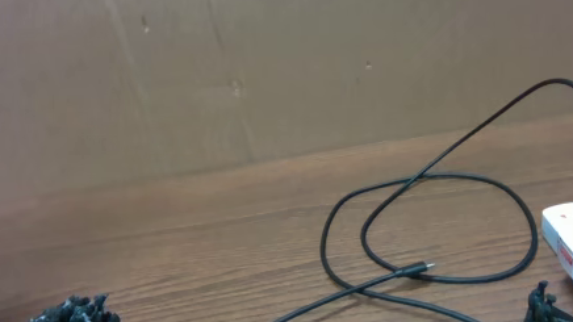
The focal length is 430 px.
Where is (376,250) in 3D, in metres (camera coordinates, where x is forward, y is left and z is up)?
(0.401, -0.086, -0.085)

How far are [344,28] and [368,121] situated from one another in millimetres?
136

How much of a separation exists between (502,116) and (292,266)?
1.260ft

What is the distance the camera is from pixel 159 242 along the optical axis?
1.690ft

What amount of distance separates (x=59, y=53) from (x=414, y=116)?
1.711 feet

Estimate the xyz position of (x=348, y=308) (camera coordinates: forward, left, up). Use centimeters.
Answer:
(34.4, -5.1, -12.0)

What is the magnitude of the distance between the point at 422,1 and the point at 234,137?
0.33 m

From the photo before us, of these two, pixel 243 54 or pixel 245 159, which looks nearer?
pixel 243 54

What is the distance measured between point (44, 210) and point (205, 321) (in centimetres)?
44.4

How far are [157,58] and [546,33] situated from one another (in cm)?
53.0

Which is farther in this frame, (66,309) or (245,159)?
(245,159)

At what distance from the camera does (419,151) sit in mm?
563

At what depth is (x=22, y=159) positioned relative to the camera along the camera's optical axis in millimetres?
725

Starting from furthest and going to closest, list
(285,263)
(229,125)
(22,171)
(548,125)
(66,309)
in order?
(22,171), (229,125), (548,125), (285,263), (66,309)

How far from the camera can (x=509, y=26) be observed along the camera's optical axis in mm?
535

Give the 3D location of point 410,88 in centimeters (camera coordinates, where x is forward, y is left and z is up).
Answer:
(58.7, -17.4, 10.1)

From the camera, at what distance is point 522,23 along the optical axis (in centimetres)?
53.1

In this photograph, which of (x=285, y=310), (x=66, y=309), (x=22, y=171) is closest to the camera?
(x=66, y=309)

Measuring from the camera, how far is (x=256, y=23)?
581 millimetres

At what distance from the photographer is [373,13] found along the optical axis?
0.55m

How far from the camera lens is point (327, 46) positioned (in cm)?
58.0

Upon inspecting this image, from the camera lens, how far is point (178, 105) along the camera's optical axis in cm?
64.8

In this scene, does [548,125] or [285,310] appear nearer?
[285,310]
